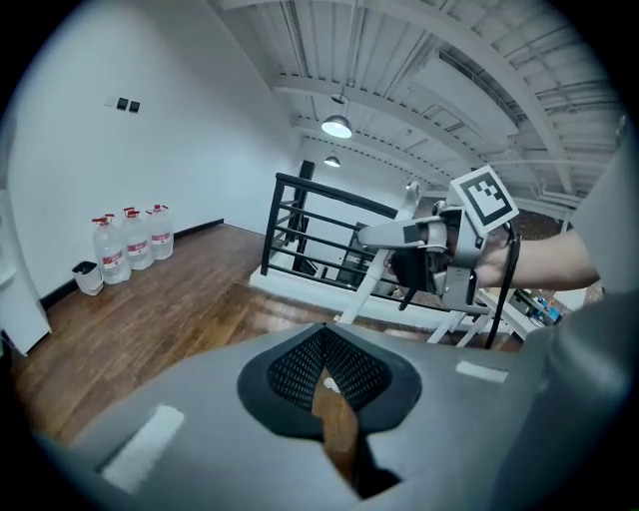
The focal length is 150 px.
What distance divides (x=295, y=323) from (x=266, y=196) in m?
3.804

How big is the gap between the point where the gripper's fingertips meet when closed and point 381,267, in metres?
0.120

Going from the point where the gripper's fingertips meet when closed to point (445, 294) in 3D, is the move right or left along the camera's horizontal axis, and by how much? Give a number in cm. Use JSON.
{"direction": "right", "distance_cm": 13.4}

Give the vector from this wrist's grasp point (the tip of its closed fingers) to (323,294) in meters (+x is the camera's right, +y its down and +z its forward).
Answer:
(0.025, 0.340, 1.219)

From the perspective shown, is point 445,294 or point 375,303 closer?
point 445,294

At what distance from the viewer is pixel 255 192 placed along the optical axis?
3230mm

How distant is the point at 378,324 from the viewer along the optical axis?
4.240 feet

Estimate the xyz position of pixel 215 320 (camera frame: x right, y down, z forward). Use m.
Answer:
(-0.706, 0.467, 0.835)

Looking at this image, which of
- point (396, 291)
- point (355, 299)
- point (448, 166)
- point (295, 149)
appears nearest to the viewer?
point (355, 299)

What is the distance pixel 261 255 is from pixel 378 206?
148.6cm

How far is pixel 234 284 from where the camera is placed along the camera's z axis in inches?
47.82

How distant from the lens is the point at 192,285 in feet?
3.304

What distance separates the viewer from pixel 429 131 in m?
1.957

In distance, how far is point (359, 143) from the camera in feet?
12.154

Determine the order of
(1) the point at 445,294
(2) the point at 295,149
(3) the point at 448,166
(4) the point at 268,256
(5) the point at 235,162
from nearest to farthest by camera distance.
(1) the point at 445,294
(4) the point at 268,256
(5) the point at 235,162
(3) the point at 448,166
(2) the point at 295,149

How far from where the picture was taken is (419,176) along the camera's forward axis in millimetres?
5121

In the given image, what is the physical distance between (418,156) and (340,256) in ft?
16.148

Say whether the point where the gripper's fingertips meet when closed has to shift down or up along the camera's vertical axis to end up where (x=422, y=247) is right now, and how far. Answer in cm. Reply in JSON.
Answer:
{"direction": "up", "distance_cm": 5.9}

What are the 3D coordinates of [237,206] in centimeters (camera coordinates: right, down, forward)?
(-165.9, -91.0, 270.4)

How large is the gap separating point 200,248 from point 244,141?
1.930 metres

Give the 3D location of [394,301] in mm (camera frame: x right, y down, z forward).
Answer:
(788, 534, 1451)

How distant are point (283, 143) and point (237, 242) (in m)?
3.221

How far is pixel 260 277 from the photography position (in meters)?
1.298

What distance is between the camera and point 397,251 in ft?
0.632

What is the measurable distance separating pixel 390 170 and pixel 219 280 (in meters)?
6.674

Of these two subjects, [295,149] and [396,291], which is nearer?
[295,149]

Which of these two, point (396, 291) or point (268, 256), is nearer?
point (268, 256)
